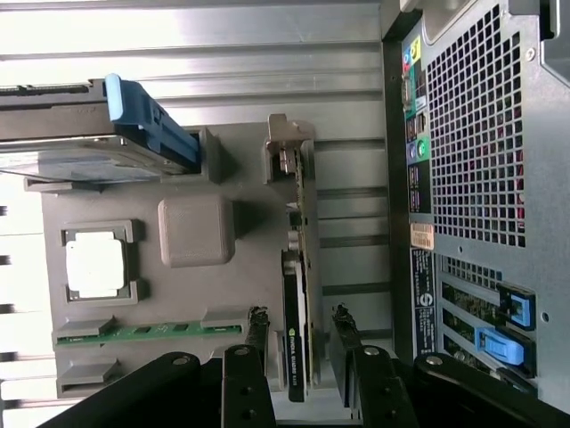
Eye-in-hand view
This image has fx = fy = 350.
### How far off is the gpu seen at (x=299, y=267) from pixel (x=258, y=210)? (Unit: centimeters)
It comes to 8.6 centimeters.

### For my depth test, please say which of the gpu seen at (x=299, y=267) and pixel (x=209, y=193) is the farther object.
Pixel (x=209, y=193) is further away.

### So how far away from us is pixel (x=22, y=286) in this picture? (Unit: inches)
The depth is 11.2 inches.

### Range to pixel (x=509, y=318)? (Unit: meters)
0.157 meters, roughly.

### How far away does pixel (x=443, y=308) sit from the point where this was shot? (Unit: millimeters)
Depth: 265 millimeters.

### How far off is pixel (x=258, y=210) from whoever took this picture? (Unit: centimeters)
The camera is 28.2 centimeters from pixel (x=258, y=210).

